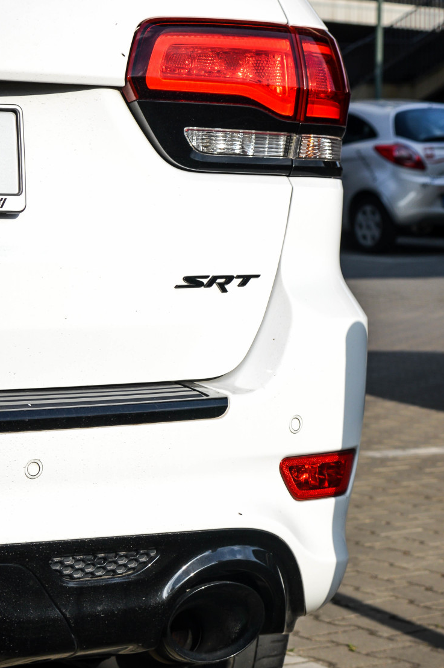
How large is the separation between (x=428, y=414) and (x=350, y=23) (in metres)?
51.6

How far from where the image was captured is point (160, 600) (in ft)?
7.92

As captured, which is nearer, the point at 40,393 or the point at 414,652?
the point at 40,393

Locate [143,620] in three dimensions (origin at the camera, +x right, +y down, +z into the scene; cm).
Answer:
(-14, 49, 241)

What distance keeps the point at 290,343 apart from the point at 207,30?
579 mm

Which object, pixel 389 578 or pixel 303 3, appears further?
pixel 389 578

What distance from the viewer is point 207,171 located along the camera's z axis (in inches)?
100.0

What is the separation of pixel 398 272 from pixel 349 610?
11826mm

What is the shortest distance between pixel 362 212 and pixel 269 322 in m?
16.2

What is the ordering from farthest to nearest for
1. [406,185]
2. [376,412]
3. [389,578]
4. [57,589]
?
1. [406,185]
2. [376,412]
3. [389,578]
4. [57,589]

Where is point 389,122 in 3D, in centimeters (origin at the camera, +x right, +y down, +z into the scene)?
(212, -267, 1799)

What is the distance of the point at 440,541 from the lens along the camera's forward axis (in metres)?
5.52

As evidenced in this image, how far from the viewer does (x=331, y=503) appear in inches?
105

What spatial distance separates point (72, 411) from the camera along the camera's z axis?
237 centimetres

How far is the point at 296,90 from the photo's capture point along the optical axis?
2.62m

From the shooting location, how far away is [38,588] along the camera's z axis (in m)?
2.33

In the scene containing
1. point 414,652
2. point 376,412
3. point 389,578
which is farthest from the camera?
point 376,412

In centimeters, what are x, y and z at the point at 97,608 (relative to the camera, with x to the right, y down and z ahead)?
(-21, 46, 238)

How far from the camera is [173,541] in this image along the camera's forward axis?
7.96 feet

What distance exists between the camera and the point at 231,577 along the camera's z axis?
8.18ft

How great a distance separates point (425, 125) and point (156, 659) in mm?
15883

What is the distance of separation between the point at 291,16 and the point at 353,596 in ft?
8.67

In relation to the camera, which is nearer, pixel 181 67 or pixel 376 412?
pixel 181 67
